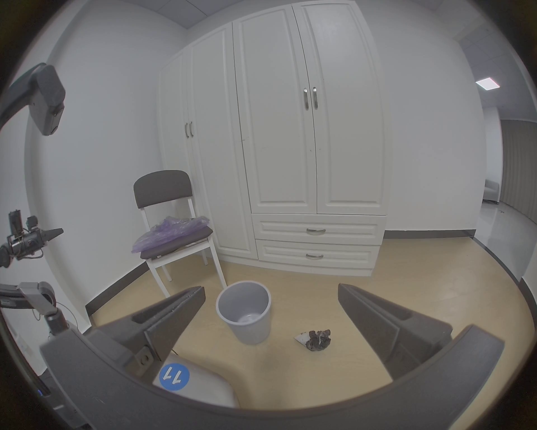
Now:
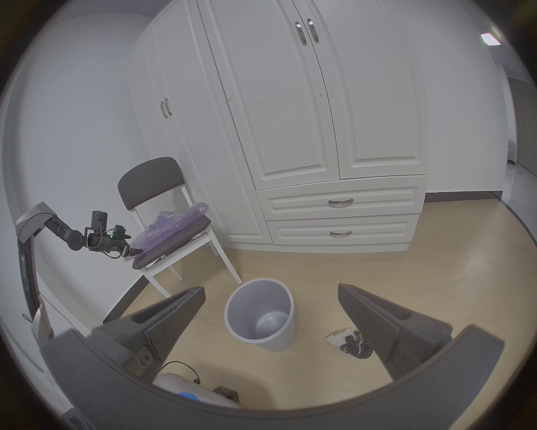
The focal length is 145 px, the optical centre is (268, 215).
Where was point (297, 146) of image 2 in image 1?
[288, 185]
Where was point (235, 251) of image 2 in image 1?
[224, 262]
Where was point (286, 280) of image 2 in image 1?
[266, 291]
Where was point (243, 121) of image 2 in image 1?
[251, 158]
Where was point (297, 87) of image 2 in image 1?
[294, 142]
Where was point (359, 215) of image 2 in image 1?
[330, 243]
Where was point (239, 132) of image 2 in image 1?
[246, 166]
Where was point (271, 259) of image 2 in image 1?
[254, 272]
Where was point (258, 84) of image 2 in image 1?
[267, 133]
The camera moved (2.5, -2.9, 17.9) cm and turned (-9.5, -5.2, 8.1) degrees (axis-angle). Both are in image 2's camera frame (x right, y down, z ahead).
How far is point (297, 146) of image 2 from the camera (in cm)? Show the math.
Match in image 1: (288, 185)
Lens distortion: small
Without the rotation = (288, 185) rotated by (9.5, 5.2, -8.1) degrees = (296, 154)
Disparity in y = 154 − 146 = 8 px, too small to triangulate
Estimated depth ≈ 54.8 cm
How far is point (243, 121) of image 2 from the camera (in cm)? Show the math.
Match in image 1: (251, 158)
Lens distortion: too large to triangulate
Estimated depth ≈ 55.1 cm
